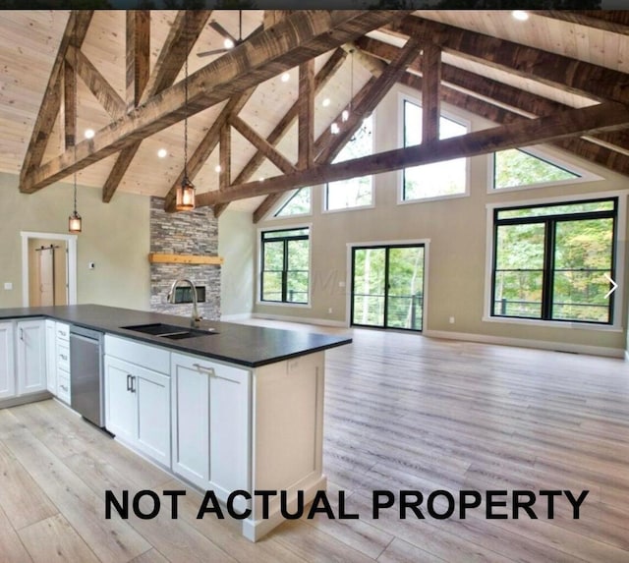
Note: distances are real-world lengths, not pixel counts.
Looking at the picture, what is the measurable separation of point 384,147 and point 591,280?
487 cm

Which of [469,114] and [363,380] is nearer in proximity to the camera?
[363,380]

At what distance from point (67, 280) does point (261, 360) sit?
737cm

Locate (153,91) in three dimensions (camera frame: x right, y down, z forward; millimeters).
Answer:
(-1555, -1835, 3518)

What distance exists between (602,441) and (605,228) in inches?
180

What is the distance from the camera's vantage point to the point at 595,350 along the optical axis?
6125 millimetres

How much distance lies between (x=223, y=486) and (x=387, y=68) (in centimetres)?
586

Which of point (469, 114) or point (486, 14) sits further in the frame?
point (469, 114)

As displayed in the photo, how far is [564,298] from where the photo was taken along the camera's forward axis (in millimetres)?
6430

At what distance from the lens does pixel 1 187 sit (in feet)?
21.2

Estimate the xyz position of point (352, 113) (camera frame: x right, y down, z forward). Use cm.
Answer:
(66, -294, 635)

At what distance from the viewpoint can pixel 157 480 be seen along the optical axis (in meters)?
2.35

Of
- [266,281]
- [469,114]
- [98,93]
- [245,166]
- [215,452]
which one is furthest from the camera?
[266,281]

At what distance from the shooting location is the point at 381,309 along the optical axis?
8609 mm

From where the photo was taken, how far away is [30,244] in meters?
7.99

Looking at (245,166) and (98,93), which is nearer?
(98,93)

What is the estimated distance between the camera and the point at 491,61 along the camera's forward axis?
4.33 m

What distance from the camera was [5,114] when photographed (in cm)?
559

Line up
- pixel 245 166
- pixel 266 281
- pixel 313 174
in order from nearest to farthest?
pixel 313 174
pixel 245 166
pixel 266 281

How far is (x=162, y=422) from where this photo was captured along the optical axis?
234 centimetres

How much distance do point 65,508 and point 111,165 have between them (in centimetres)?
698

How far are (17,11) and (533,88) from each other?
6772 mm

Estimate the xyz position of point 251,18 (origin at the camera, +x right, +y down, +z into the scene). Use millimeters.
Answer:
(-1039, -4316, 5957)
